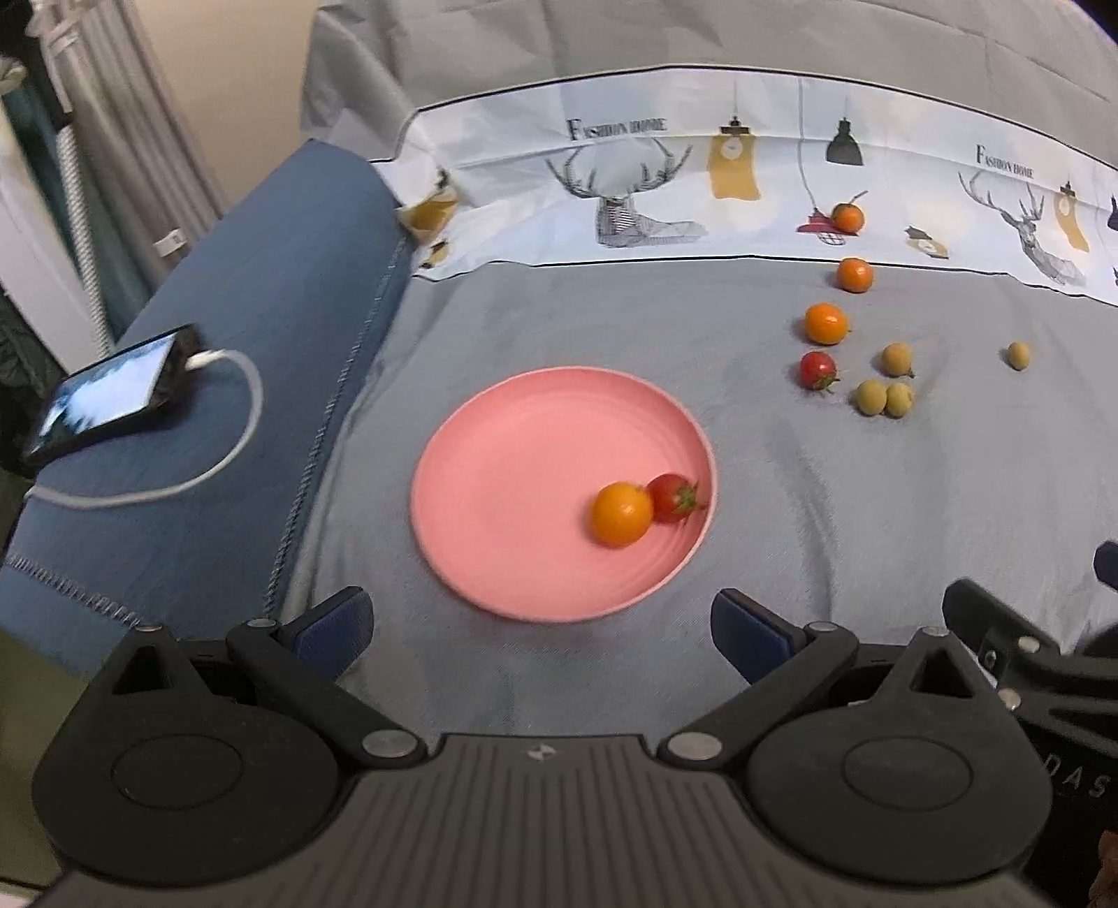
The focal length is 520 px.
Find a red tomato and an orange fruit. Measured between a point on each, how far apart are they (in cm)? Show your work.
Red tomato: pixel (673, 493), depth ≈ 31.1 cm
Orange fruit: pixel (622, 506), depth ≈ 30.4 cm
Gap in the image plane ≈ 3.3 cm
Depth gap = 31.1 − 30.4 = 0.7 cm
Straight-line distance = √(gap in the image plane² + depth gap²) = √(3.3² + 0.7²) = 3.4 cm
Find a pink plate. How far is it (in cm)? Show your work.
Location: (510, 477)
Edges: (411, 494), (715, 494)
Apparent size = 715 − 411 = 304 px
Physical size ≈ 19.7 cm
Depth = focal length × physical size ÷ apparent size = 520 × 19.7 ÷ 304 = 33.7 cm
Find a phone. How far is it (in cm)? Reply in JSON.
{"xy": [114, 395], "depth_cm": 23.9}
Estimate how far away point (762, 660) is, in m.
0.106
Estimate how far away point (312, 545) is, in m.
0.335
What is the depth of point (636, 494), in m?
0.307
